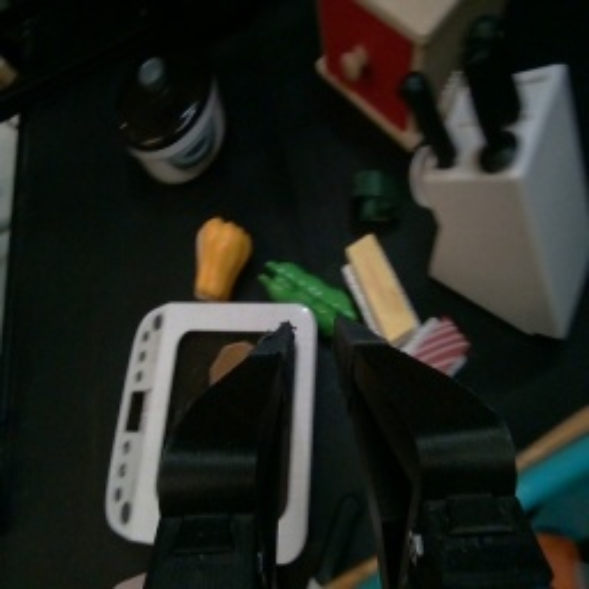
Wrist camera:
Before I do anything, I need to know how wide the wooden block at (x=396, y=320) is. Roughly is fine. Answer in a sentence.
Answer: The wooden block at (x=396, y=320) is roughly 1 in across.
